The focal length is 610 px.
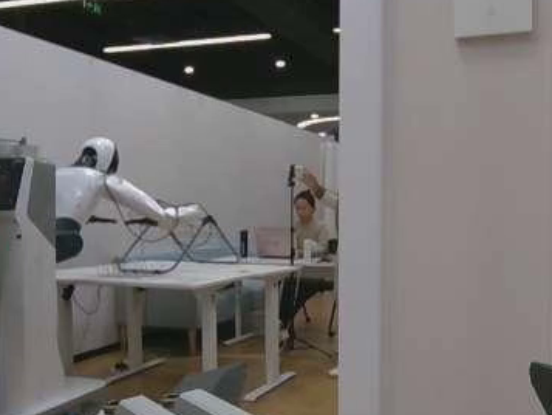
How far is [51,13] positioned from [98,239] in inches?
176.44

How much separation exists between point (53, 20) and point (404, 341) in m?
7.966

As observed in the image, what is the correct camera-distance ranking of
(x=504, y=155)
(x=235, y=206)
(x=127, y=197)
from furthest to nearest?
(x=235, y=206), (x=127, y=197), (x=504, y=155)

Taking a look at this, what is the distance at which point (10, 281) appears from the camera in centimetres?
242.1

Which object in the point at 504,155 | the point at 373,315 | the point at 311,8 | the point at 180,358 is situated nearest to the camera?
the point at 504,155

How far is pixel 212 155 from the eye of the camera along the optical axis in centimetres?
562.2

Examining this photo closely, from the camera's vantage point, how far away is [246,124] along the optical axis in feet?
20.073

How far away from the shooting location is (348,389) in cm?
71.3

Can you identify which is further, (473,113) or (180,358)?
(180,358)

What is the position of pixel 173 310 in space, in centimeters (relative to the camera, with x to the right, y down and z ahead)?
(-72.9, 74.7, 448.1)

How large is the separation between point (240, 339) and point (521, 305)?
4465 mm

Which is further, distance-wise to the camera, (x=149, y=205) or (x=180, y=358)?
(x=180, y=358)

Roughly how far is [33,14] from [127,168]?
4.095 m

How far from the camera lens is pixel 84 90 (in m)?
4.474

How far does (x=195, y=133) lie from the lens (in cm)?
546.0

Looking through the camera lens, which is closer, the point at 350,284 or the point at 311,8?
the point at 350,284

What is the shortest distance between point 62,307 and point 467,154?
320.4 cm

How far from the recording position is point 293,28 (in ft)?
22.615

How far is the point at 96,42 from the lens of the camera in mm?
7647

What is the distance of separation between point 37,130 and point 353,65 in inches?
148.71

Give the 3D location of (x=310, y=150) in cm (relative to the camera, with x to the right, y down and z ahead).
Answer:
(38.6, -63.1, 684.4)

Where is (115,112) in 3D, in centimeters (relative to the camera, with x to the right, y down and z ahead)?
(-117.1, -69.7, 468.7)

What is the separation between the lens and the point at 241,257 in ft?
14.479
